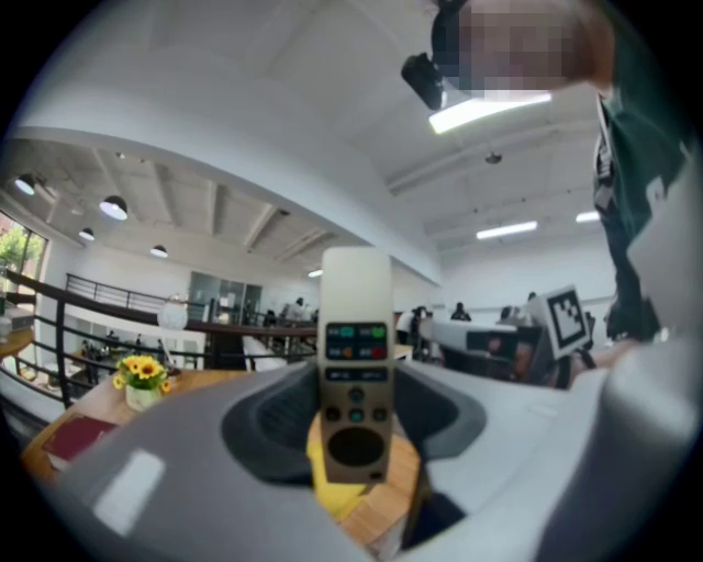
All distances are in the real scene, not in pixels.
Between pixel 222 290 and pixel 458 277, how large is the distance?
7930mm

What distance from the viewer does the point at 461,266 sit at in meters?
4.142

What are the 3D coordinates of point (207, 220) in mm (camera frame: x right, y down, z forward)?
(-4289, -1830, 3817)

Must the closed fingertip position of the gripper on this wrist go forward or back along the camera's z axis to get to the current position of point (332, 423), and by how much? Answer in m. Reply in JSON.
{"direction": "back", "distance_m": 0.026}

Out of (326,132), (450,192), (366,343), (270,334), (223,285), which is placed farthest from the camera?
(223,285)

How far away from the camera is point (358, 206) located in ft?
6.866

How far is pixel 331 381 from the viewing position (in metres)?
0.090

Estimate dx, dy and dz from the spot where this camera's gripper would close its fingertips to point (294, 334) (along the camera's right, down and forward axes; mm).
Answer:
(-491, 398, 1224)

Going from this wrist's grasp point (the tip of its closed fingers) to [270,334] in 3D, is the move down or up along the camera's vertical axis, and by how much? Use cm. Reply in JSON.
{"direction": "down", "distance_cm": 36.2}

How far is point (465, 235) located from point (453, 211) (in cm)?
113.8

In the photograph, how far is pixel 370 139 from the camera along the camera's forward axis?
6.651 feet

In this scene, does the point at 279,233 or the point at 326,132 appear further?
the point at 279,233

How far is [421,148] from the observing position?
2.045 m

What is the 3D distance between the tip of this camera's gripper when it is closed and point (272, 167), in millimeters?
1787

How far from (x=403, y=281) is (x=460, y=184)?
3.410 m

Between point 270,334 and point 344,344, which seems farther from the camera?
point 270,334

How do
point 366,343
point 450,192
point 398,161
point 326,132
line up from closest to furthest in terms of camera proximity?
point 366,343 < point 326,132 < point 398,161 < point 450,192

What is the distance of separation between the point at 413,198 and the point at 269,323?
4.281 meters

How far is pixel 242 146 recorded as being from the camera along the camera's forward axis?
1065mm

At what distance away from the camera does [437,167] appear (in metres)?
2.253

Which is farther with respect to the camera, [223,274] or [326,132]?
[223,274]

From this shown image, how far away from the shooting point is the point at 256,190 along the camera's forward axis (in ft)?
4.033

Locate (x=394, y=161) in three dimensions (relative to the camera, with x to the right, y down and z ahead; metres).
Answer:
(0.723, -2.004, 2.363)

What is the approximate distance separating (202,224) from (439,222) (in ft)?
22.441

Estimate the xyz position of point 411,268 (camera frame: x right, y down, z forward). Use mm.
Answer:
(1149, -253, 3067)

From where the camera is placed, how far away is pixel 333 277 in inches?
4.03

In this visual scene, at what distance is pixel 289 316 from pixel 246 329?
2.748 meters
